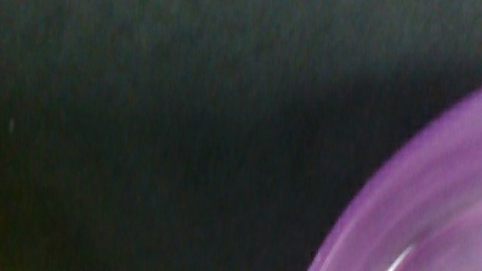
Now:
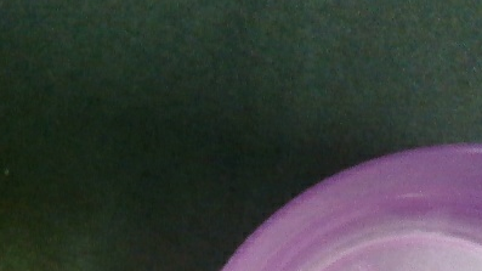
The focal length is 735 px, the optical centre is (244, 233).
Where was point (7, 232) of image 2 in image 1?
[13, 207]
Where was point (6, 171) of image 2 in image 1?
[9, 127]
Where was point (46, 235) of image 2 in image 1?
[64, 209]
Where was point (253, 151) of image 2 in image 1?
[333, 90]
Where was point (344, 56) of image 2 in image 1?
out of view
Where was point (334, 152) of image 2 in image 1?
[441, 88]
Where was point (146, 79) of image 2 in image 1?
out of view
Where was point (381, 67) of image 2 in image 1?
out of view
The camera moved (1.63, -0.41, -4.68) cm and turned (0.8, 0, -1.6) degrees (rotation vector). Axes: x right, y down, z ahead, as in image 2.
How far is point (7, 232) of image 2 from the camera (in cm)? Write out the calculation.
Match in image 1: (13, 207)
Lens distortion: small
Without the rotation = (13, 207) rotated by (-0.8, 0, 1.6) degrees = (14, 211)
Shift in y = 211 - 232 = -21 px
Pixels from centre = 211 - 233 = -22 px
Depth = (focal length × move down - pixels from centre × move ahead) / shift = (735 × (-0.41) - (-22) × (-4.68)) / (-21) = (-301.35 - 102.96) / (-21) = -404.31 / (-21) = 19.3 cm
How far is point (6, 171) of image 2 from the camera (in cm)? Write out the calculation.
Match in image 1: (9, 127)
Lens distortion: small
Without the rotation = (9, 127) rotated by (-0.8, 0, 1.6) degrees = (12, 131)
Shift in y = 131 - 171 = -40 px
Pixels from centre = 131 - 233 = -102 px
Depth = (focal length × move down - pixels from centre × move ahead) / shift = (735 × (-0.41) - (-102) × (-4.68)) / (-40) = (-301.35 - 477.36) / (-40) = -778.71 / (-40) = 19.5 cm
